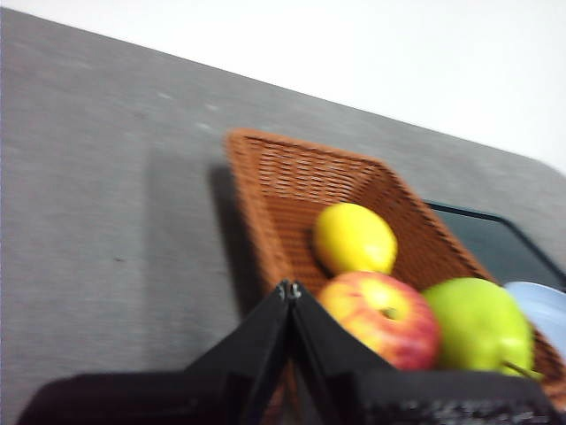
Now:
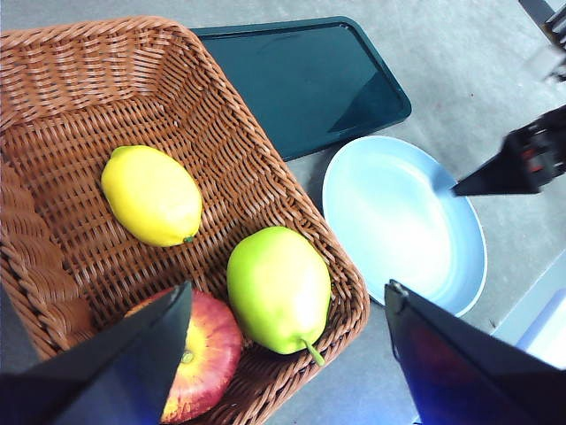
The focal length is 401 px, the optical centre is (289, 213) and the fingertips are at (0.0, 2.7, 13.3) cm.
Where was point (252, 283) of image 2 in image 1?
[448, 301]
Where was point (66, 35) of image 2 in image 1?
[309, 146]
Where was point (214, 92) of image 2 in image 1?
[408, 205]
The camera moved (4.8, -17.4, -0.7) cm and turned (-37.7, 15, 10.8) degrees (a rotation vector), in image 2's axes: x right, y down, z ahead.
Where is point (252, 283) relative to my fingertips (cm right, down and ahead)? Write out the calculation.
Match in image 1: (448, 301)
Lens distortion: small
Without the rotation = (448, 301) rotated by (37.7, -15, -10.8) degrees = (330, 3)
Disparity in y = 3 - 283 = -280 px
Pixels from centre = 3 - 213 = -210 px
Depth = (focal length * move down - pixels from centre * move ahead) / disparity = (401 * (-17.4) - (-210) * (-0.7)) / (-280) = (-6977.4 - 147) / (-280) = -7124.4 / (-280) = 25.4 cm
Right of the camera = (x - centre x) * depth / focal length = (252 - 289) * 25.4 / 401 = -2.3 cm
Down from the camera = (y - centre y) * depth / focal length = (283 - 213) * 25.4 / 401 = 4.4 cm
Offset = (right, down, depth) - fingertips = (-2.3, 4.4, 25.4) - (0.0, 2.7, 13.3) = (-2.3, 1.7, 12.1) cm
Would closing now pinch that exact spot? no
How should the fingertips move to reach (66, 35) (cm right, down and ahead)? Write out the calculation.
Match in image 1: (309, 146)
Lens distortion: small
Without the rotation = (309, 146) rotated by (37.7, -15, -10.8) degrees = (129, -221)
Disparity in y = -221 - 35 = -256 px
Pixels from centre = -221 - 213 = -434 px
Depth = (focal length * move down - pixels from centre * move ahead) / disparity = (401 * (-17.4) - (-434) * (-0.7)) / (-256) = (-6977.4 - 303.8) / (-256) = -7281.2 / (-256) = 28.4 cm
Right of the camera = (x - centre x) * depth / focal length = (66 - 289) * 28.4 / 401 = -15.8 cm
Down from the camera = (y - centre y) * depth / focal length = (35 - 213) * 28.4 / 401 = -12.6 cm
Offset = (right, down, depth) - fingertips = (-15.8, -12.6, 28.4) - (0.0, 2.7, 13.3) = (-15.8, -15.3, 15.1) cm
Would closing now pinch that exact spot? no
